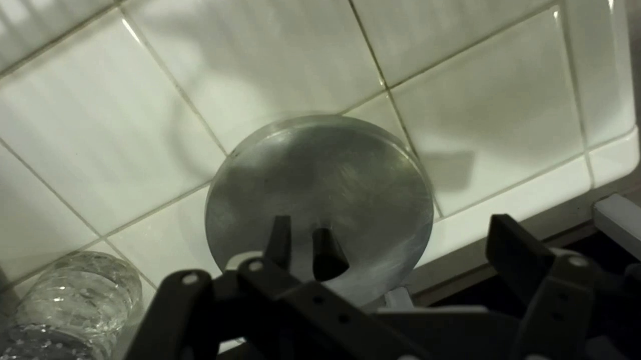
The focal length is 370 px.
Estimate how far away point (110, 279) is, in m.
0.25
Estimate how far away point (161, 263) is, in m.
0.28
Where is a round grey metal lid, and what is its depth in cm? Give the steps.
Pixel: (321, 169)
Edge pixels: (216, 174), (430, 231)
Size in pixels = √((430 - 216)² + (231 - 174)²) = 221 px
True size ≈ 14.4 cm
Depth = focal length · true size / size in pixels = 370 · 14.4 / 221 = 24.1 cm
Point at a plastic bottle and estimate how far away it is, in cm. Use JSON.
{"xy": [67, 321], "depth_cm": 22.2}
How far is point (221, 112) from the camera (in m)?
0.23
